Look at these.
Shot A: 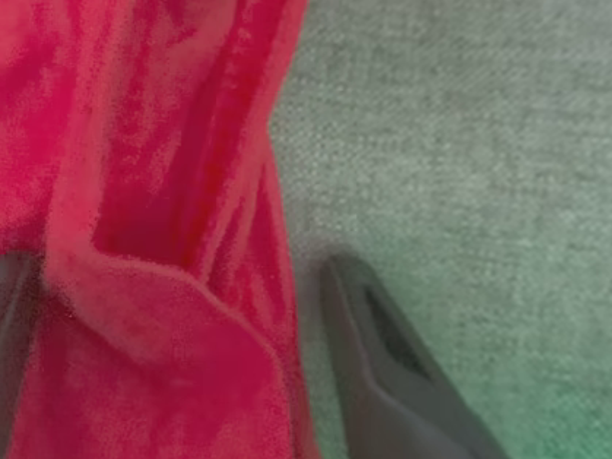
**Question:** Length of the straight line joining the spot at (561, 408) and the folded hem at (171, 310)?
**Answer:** 5.1 cm

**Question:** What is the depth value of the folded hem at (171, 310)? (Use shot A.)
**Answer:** 9.0 cm

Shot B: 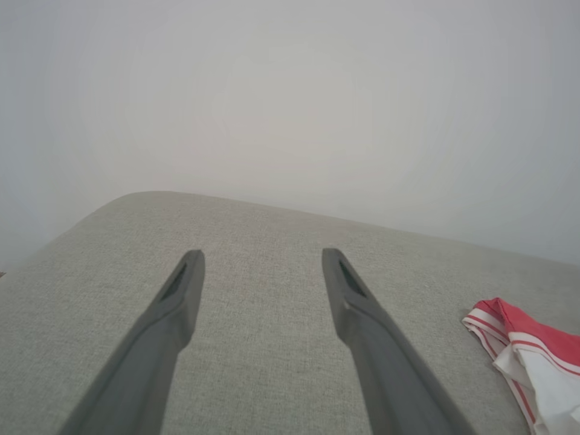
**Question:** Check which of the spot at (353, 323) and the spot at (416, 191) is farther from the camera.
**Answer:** the spot at (416, 191)

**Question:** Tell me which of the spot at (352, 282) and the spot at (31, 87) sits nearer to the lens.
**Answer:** the spot at (352, 282)

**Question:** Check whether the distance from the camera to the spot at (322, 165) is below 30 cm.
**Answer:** no

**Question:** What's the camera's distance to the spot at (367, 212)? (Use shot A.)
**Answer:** 10.0 cm

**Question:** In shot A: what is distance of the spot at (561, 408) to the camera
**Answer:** 10.0 cm

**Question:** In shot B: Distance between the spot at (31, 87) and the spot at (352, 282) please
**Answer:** 79.7 cm

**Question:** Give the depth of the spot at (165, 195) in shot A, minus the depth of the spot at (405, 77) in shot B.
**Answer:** -48.1 cm

